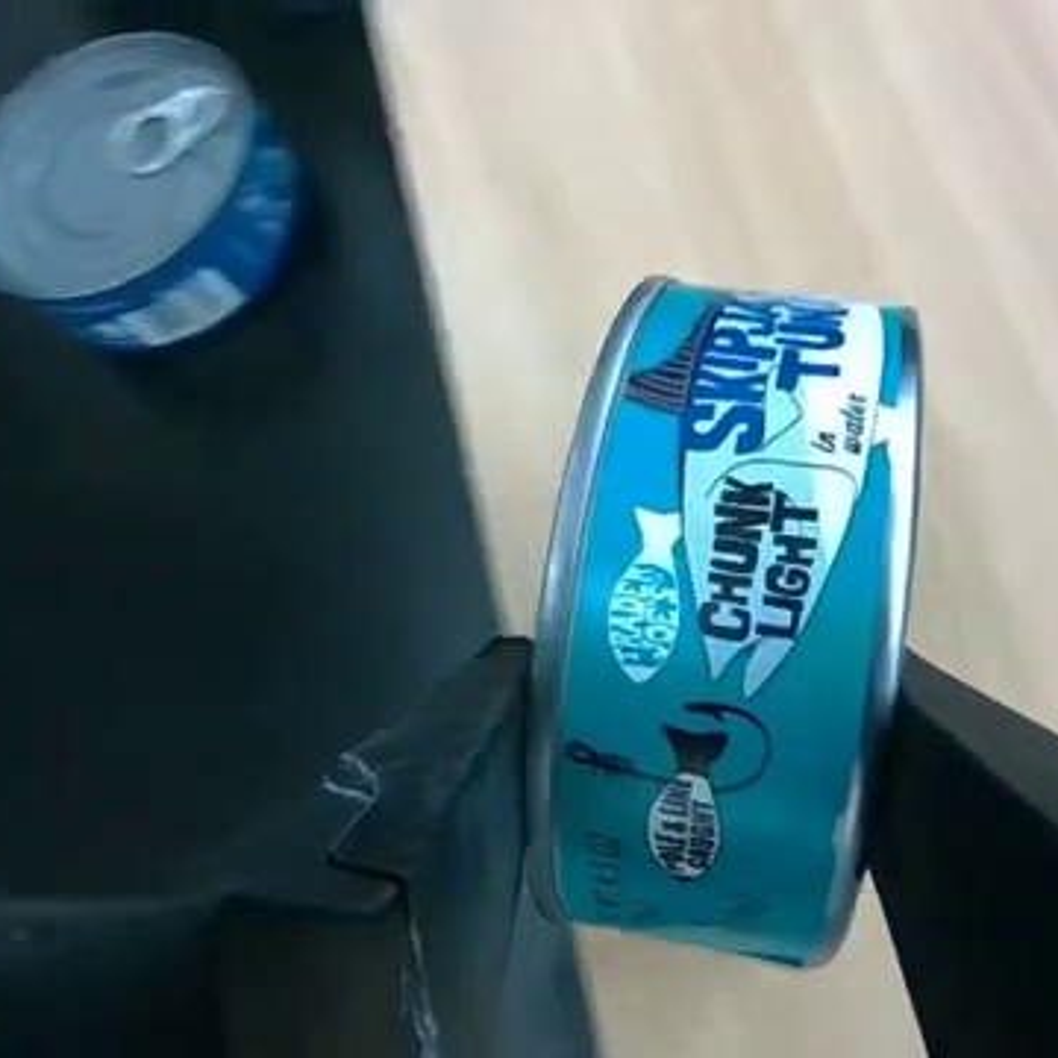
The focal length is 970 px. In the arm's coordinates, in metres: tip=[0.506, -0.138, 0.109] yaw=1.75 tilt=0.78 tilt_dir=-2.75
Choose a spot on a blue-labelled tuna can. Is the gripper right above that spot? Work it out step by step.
Blue-labelled tuna can: pixel (706, 615)
Going straight down, the gripper lands at: (707, 685)
Gap right in the picture ≈ 0.003 m
Gap up in the picture ≈ 0.000 m
Picture right, in the arm's axes = (cos(yaw), sin(yaw)) = (cos(1.75), sin(1.75)) = (-0.178, 0.984)
Picture up, in the arm's axes = (-sin(yaw), cos(yaw)) = (-0.984, -0.178)
Move = gap right · picture right + gap up · picture up = 0.003 · (-0.178, 0.984) + 0.000 · (-0.984, -0.178) = (-0.001, 0.003) m
Target = tip + move = (0.506, -0.138) + (-0.001, 0.003) = (0.505, -0.135) m
Distance to move = √((-0.001)² + 0.003²) = 0.003 m
Lined up (within 0.02 m)? 0.003 < 0.02, so yes
